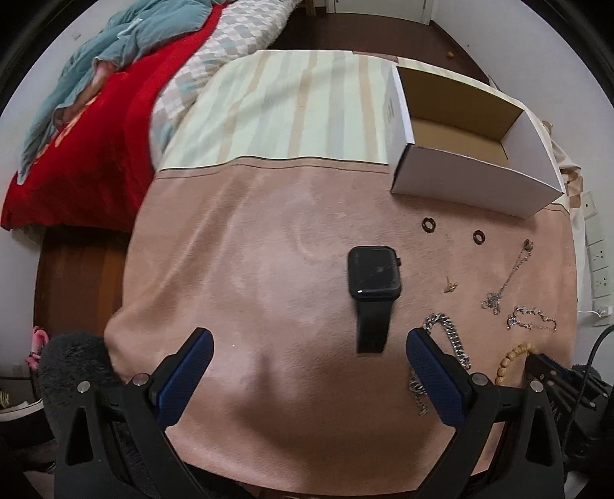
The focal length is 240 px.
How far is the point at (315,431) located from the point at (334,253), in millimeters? approx. 152 millimeters
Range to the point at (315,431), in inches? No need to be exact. approx. 6 inches
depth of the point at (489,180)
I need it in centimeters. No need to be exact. approx. 15 centimeters
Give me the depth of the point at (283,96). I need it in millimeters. approx. 242 millimeters
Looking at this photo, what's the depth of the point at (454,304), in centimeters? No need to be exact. approx. 17 centimeters
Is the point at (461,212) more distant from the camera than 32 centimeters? no
